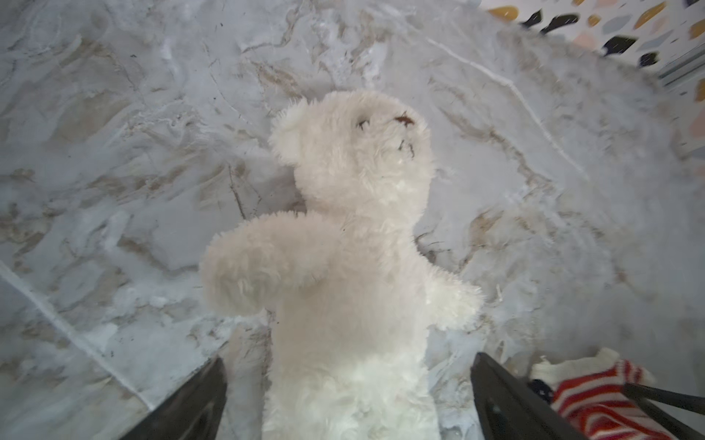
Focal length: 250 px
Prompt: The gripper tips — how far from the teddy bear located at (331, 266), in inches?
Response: 2.5 in

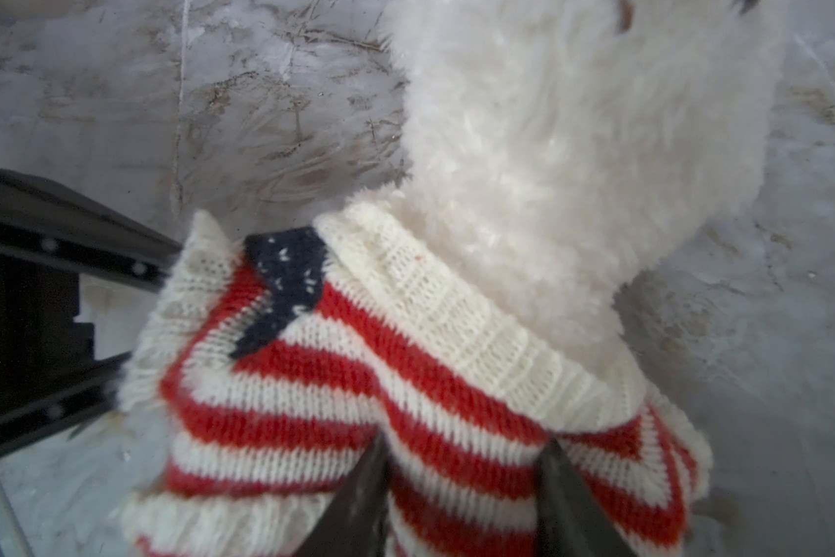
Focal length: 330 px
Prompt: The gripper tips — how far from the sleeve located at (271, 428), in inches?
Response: 1.9 in

